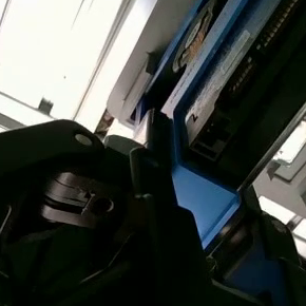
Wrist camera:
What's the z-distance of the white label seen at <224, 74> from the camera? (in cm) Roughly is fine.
14cm
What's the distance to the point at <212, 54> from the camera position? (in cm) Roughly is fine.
15cm
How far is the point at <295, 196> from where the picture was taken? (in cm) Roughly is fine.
29cm
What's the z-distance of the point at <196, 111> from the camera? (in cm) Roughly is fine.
15cm
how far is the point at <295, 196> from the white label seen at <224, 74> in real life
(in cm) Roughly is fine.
18cm
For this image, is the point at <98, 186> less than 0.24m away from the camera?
Yes
